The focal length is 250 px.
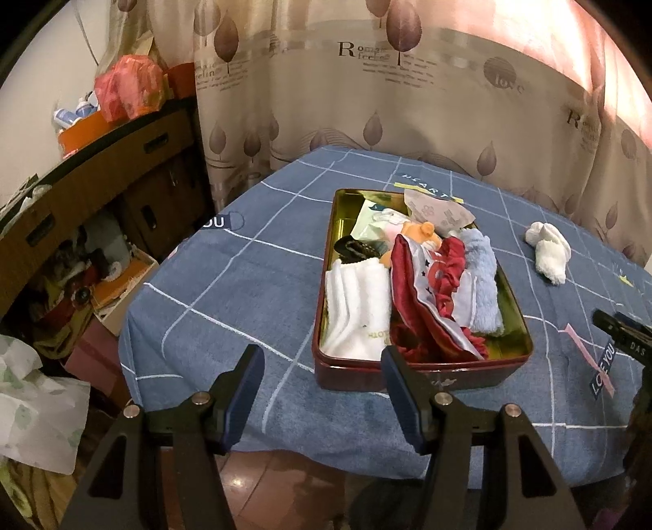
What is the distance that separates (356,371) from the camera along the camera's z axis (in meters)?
0.151

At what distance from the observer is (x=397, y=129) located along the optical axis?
1.598 feet

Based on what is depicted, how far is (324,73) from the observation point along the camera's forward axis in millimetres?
442

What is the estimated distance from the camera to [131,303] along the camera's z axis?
0.235 m

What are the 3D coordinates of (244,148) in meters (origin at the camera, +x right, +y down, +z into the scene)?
(-0.234, -0.407, 0.662)

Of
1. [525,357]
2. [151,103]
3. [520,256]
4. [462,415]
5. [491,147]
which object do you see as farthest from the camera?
[151,103]

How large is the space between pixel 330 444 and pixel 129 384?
0.286 meters

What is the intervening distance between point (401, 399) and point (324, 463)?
116 millimetres

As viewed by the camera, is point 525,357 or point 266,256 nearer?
point 525,357

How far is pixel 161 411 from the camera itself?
0.066 meters

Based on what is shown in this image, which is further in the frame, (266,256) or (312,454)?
(266,256)

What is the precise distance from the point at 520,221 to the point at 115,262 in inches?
46.23

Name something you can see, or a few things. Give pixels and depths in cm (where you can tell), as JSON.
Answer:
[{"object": "light blue fluffy cloth", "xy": [483, 277], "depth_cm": 19.2}, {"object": "blue checked tablecloth", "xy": [245, 285], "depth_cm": 25.5}, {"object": "red tin box", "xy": [420, 373], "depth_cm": 8.6}, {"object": "wooden cabinet", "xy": [102, 175]}, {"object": "folded white towel", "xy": [359, 310], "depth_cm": 16.8}, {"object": "leaf-print curtain", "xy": [408, 102], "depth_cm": 42.5}]

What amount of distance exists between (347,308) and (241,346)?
10.1cm

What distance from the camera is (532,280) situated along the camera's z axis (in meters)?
0.253

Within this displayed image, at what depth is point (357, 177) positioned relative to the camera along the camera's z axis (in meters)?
0.445

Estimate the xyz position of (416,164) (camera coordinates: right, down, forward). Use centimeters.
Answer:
(22.0, -26.9, 50.1)

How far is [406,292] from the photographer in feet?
0.561
